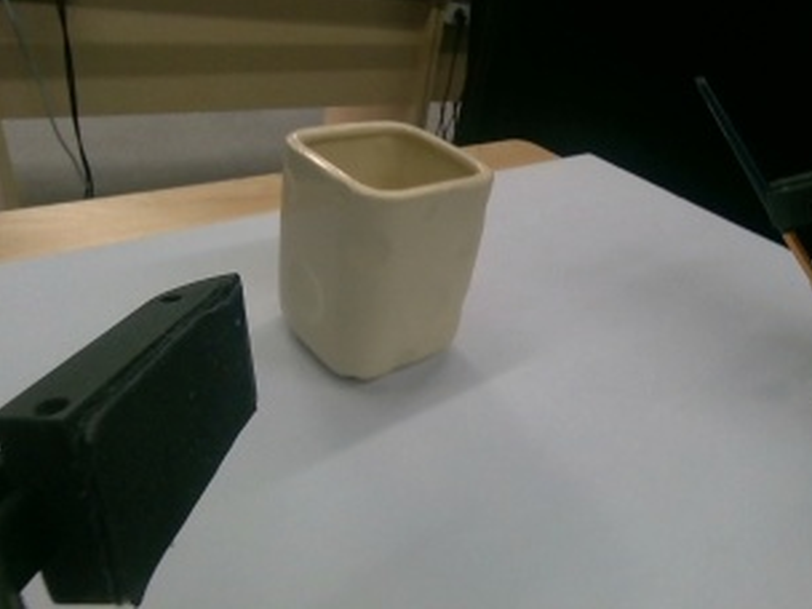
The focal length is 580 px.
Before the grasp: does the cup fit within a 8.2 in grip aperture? yes
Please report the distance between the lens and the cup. 10.1 in
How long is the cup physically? 5.4 in
